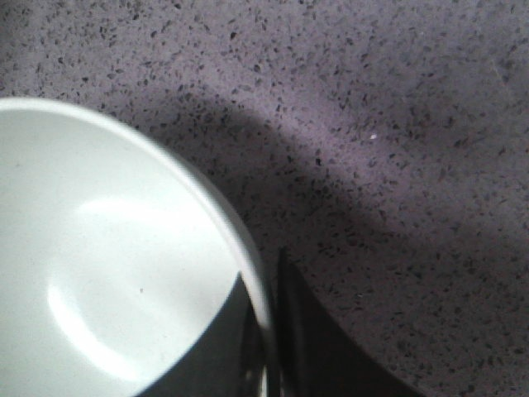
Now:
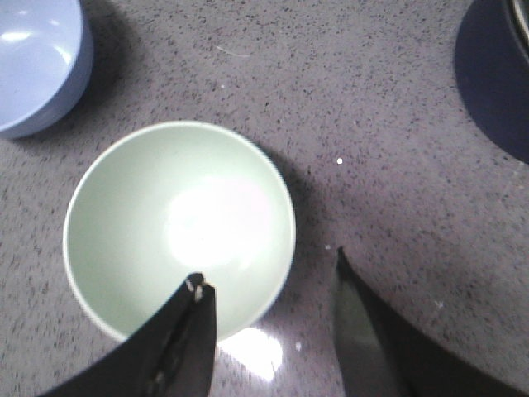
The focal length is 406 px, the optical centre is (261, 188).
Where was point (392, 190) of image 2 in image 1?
[477, 186]
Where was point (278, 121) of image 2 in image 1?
[258, 67]
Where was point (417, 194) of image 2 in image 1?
[526, 192]
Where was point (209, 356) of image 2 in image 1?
on the gripper
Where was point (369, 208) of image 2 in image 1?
[432, 221]
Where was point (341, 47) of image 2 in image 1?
out of view
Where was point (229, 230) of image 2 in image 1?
[185, 276]
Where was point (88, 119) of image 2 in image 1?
out of view
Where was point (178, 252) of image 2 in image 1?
[105, 317]
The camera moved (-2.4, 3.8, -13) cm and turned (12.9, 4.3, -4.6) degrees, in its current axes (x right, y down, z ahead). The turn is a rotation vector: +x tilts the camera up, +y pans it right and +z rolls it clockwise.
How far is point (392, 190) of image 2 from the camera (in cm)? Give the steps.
Match in image 1: (477, 186)
Lens distortion: small
Without the rotation = (477, 186) rotated by (-12.9, -4.3, 4.6) degrees = (441, 293)
Shift in y = 293 − 190 = 103 px
Pixels from centre = 293 − 188 = 105 px
Depth = (focal length × move down − pixels from centre × move ahead) ÷ shift = (406 × 3.8 − 105 × (-13)) ÷ 103 = (1542.8 − (-1365)) ÷ 103 = 2907.8 ÷ 103 = 28.2 cm
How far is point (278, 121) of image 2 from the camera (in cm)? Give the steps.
Match in image 1: (258, 67)
Lens distortion: small
Without the rotation = (258, 67) rotated by (-12.9, -4.3, 4.6) degrees = (234, 160)
Shift in x = 234 − 278 = -44 px
Pixels from centre = 234 − 261 = -27 px
Depth = (focal length × move right − pixels from centre × move ahead) ÷ shift = (406 × (-2.4) − (-27) × (-13)) ÷ (-44) = (-974.4 − 351) ÷ (-44) = -1325.4 ÷ (-44) = 30.1 cm
